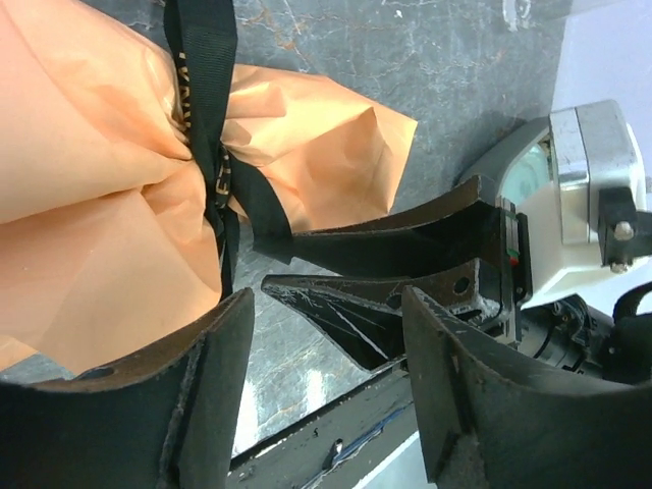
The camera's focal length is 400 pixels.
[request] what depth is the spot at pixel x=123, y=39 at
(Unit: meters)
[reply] 0.142 meters
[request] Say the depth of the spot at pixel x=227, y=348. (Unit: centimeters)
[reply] 11.1 centimeters
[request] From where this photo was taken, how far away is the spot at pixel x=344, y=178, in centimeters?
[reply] 25.6 centimeters
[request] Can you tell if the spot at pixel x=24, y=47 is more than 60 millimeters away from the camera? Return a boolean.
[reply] true
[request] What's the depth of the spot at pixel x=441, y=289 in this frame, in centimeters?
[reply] 17.1 centimeters
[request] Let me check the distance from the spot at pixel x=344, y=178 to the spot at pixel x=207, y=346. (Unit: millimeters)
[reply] 180 millimeters
